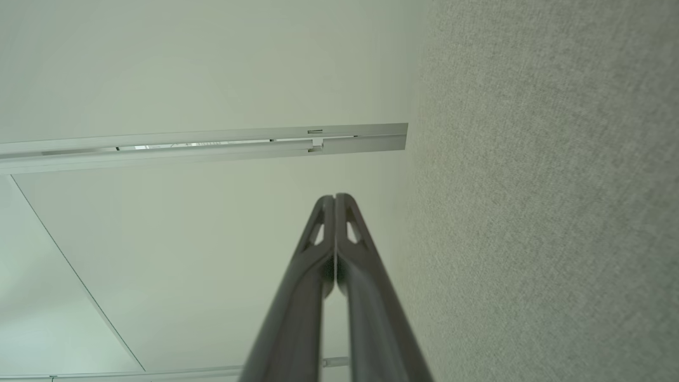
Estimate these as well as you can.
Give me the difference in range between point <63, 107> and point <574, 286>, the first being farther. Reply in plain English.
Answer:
50.2 centimetres.
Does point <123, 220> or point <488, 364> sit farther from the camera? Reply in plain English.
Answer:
That would be point <123, 220>.
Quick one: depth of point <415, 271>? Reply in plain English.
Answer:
Estimated at 39.0 centimetres.
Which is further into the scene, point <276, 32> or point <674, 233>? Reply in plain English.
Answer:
Point <276, 32>, I'd say.
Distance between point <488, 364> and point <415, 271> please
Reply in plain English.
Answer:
I'd say 15.7 centimetres.
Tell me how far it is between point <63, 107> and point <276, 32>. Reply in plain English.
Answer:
The distance is about 51.8 centimetres.
